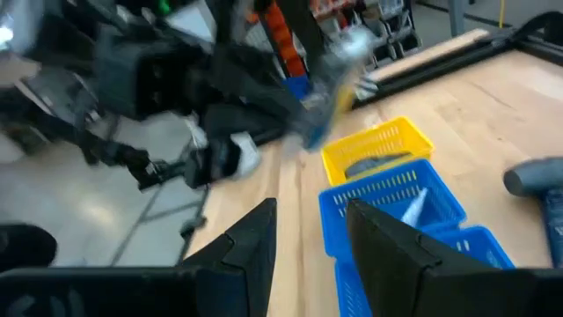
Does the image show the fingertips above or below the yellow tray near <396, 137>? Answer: Below
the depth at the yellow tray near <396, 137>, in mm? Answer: 488 millimeters
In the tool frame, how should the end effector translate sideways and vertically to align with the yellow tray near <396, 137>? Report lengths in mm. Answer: Right 184 millimeters and down 80 millimeters
